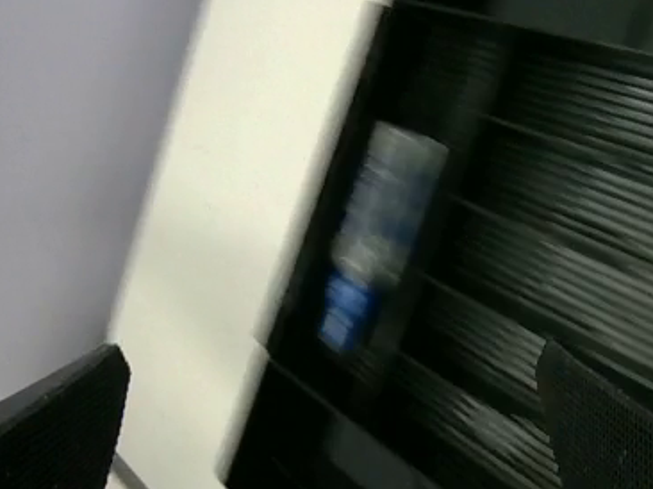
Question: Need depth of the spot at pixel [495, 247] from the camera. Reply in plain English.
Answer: Looking through the camera, the spot at pixel [495, 247] is about 36.0 centimetres away.

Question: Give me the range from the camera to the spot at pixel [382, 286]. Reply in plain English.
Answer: Relative to the camera, the spot at pixel [382, 286] sits at a depth of 40.2 centimetres.

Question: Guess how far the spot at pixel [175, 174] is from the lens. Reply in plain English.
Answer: The z-distance from the camera to the spot at pixel [175, 174] is 55.9 centimetres.

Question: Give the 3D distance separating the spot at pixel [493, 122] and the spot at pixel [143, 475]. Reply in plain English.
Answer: Taking depth into account, the spot at pixel [493, 122] and the spot at pixel [143, 475] are 39.1 centimetres apart.

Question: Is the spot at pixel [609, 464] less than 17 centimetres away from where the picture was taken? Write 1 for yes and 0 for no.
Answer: 1

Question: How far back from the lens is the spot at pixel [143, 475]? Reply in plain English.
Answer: In this image, the depth of the spot at pixel [143, 475] is roughly 55.6 centimetres.

